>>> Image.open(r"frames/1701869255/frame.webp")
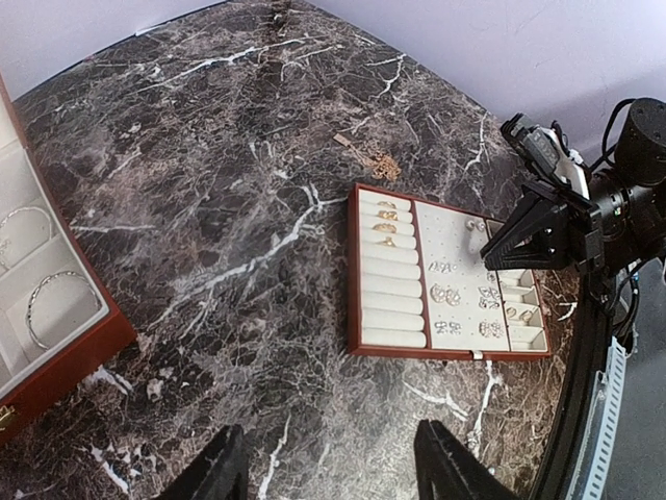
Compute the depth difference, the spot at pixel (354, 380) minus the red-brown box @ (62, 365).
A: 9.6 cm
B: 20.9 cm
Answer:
A
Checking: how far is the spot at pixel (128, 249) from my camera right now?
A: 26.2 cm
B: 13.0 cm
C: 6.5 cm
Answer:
A
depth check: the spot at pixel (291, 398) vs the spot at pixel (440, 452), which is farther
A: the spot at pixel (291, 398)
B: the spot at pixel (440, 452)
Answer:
A
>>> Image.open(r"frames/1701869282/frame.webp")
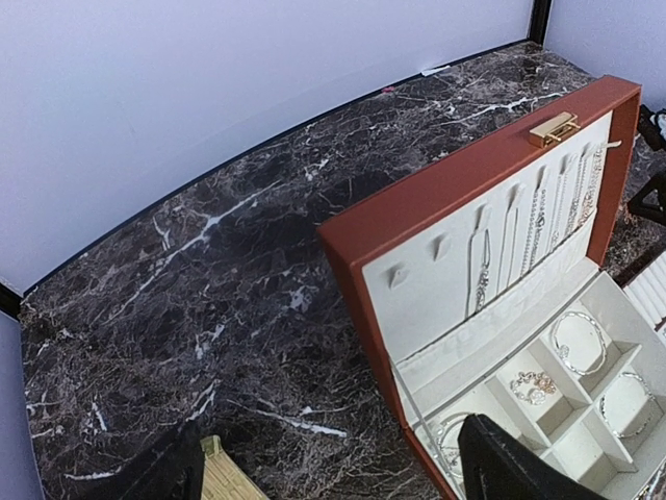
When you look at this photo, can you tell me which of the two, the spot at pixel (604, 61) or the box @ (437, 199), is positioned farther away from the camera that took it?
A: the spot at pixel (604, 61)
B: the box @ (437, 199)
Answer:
A
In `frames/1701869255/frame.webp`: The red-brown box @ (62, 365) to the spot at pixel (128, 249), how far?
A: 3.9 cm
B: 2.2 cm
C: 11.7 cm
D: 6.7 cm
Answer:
C
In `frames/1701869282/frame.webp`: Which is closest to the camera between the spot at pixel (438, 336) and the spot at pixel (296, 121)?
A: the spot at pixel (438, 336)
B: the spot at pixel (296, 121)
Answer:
A
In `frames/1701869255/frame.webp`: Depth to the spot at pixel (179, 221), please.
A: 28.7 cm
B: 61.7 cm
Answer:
A
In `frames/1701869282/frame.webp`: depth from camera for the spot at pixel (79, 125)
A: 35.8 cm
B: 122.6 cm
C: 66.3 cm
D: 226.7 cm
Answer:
A
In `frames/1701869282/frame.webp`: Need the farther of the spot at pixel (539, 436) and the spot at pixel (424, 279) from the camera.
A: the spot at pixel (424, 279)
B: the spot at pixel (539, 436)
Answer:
B
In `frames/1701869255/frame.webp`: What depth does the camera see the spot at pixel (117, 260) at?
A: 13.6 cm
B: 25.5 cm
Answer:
B
